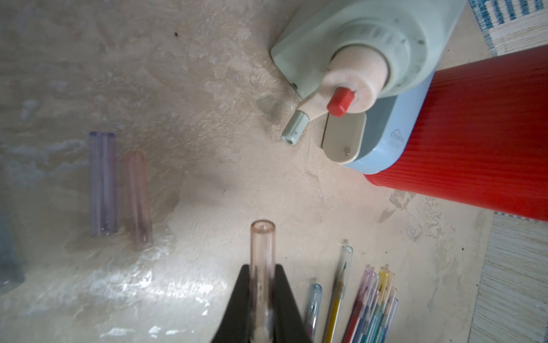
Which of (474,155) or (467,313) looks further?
(467,313)

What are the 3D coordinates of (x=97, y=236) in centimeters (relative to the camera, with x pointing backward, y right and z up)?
(-9.2, -8.1, -3.2)

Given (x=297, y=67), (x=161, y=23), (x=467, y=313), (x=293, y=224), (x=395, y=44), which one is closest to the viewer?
(x=395, y=44)

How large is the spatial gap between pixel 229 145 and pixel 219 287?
0.287 ft

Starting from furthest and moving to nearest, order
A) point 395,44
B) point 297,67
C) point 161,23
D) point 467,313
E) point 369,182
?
1. point 467,313
2. point 369,182
3. point 297,67
4. point 161,23
5. point 395,44

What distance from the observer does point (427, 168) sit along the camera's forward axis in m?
0.145

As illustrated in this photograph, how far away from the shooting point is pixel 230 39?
11.5 centimetres

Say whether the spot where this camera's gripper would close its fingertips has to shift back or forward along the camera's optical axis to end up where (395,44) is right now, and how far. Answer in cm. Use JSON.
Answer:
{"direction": "back", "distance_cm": 2.1}

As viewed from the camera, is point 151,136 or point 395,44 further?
point 151,136

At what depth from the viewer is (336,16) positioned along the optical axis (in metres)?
0.080

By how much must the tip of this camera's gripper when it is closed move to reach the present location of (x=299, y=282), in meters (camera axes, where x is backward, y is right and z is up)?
(-0.066, 0.029, -0.041)

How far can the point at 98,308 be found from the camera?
95 millimetres

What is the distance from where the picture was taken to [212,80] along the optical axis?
0.112 metres

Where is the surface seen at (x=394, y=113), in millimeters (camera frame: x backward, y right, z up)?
(-125, 85, 32)

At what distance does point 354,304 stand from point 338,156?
0.540ft

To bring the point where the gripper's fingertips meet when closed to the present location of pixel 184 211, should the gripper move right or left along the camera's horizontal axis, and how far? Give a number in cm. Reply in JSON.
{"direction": "left", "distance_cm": 4.7}

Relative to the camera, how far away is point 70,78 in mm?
83

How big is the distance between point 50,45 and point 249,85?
9.0cm

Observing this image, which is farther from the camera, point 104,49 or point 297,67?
point 297,67

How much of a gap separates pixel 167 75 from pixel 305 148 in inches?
4.04

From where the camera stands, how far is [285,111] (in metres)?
0.141

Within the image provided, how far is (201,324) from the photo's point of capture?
12.2 cm

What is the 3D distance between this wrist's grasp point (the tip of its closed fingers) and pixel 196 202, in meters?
0.054

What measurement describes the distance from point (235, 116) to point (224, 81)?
0.020 meters

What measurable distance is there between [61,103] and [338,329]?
27.0 centimetres

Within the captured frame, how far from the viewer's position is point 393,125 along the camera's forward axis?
12.7cm

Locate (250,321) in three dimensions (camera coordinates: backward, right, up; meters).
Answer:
(-0.062, -0.005, -0.047)
